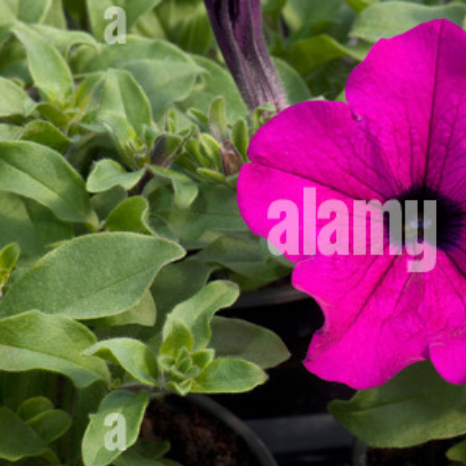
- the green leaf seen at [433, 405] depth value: 0.30 m
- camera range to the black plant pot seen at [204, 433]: 0.34 m
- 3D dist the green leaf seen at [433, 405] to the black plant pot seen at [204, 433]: 0.07 m
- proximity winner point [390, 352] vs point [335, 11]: Point [390, 352]
